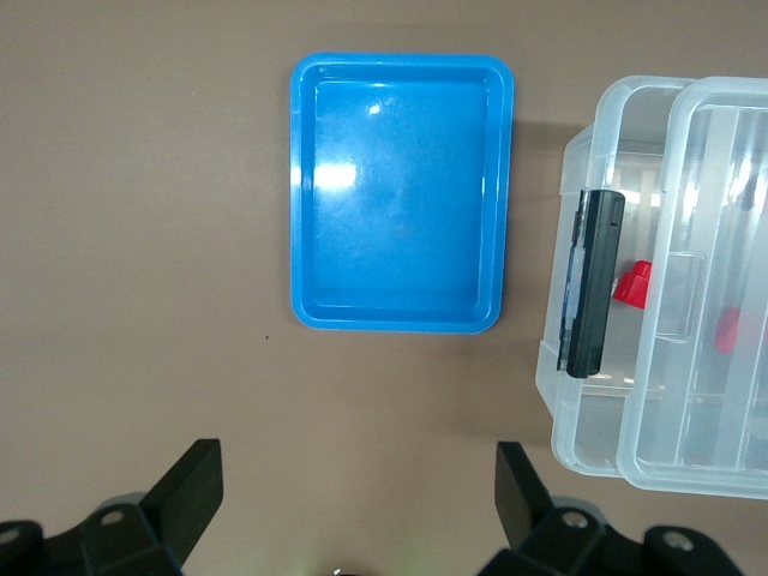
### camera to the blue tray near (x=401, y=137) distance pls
582 mm

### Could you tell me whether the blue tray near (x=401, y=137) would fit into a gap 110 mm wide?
no

